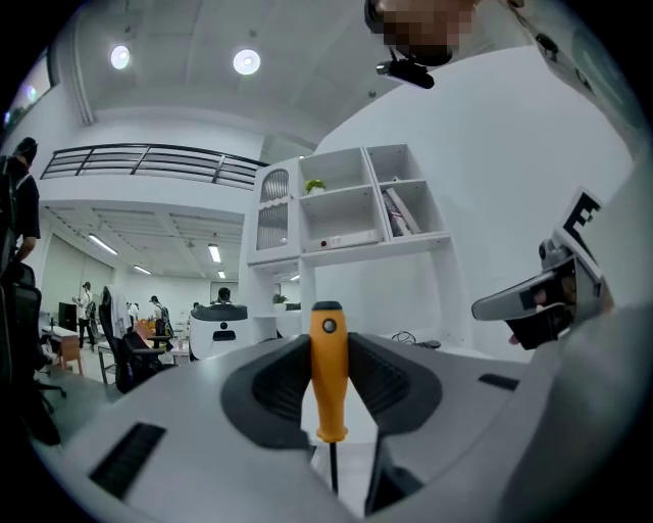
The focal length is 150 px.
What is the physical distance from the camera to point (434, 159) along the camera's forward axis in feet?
2.709

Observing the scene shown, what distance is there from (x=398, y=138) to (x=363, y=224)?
0.945 meters

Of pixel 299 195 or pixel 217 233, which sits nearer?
pixel 299 195

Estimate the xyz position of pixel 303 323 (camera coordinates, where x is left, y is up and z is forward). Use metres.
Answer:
(0.101, -0.253, 0.602)

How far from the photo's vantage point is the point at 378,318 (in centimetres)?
117.1

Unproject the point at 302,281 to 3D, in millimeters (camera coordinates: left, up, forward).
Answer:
(111, -85, 654)

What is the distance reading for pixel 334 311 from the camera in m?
0.098

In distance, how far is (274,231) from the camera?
729 mm

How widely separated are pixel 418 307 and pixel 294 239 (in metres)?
0.872

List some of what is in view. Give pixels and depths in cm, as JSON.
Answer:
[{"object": "handle", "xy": [328, 367], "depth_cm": 9.0}]

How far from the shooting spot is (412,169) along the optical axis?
755 mm

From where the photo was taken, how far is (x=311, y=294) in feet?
2.434

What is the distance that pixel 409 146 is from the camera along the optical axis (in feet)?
2.386

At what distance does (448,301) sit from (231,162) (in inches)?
134.96

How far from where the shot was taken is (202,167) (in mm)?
1869

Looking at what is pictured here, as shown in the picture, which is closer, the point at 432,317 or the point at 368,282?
the point at 432,317

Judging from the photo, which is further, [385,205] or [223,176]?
[223,176]

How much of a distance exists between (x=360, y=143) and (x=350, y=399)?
205.7cm
